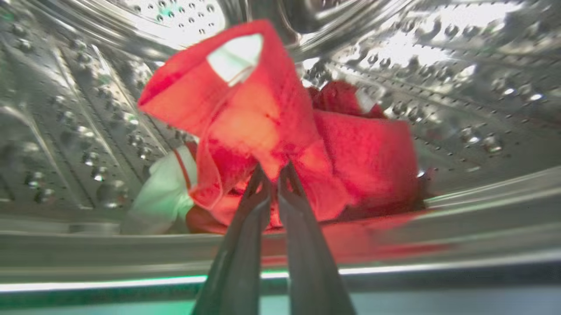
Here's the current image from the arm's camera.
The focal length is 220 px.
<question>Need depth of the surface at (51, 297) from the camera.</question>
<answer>8.6 cm</answer>
